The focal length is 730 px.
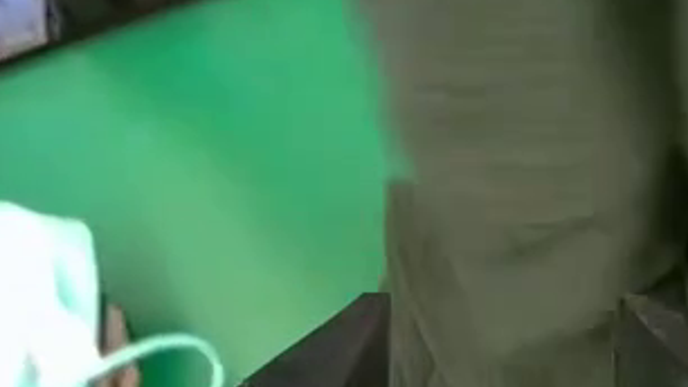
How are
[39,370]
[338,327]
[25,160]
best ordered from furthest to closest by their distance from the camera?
[25,160] > [39,370] > [338,327]

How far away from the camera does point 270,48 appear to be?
54.8cm

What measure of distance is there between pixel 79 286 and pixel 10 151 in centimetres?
21.2

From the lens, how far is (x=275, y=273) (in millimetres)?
442

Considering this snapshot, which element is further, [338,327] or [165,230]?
[165,230]

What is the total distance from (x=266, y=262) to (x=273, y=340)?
0.173ft

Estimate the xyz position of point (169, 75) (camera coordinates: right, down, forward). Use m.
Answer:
(-0.128, -0.088, 0.560)

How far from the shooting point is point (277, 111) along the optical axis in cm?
51.2

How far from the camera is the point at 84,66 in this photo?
591 millimetres

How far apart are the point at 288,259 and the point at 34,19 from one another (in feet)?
1.08

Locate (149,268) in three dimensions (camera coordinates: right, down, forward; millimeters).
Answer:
(-120, 47, 468)

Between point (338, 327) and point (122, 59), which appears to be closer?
point (338, 327)

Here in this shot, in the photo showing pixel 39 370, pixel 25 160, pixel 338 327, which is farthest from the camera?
pixel 25 160

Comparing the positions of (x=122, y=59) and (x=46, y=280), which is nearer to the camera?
(x=46, y=280)

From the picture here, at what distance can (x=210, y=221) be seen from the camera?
1.561 feet

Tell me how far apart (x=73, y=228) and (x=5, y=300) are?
0.05 meters

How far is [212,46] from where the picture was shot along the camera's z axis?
1.855 feet

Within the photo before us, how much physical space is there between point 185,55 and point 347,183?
188 millimetres

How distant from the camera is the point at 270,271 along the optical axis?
44.4cm

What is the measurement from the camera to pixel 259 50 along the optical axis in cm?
54.9

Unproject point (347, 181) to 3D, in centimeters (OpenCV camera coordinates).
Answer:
(0.3, -0.8, 46.5)

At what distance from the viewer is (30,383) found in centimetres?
36.8

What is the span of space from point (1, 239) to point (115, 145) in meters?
0.15
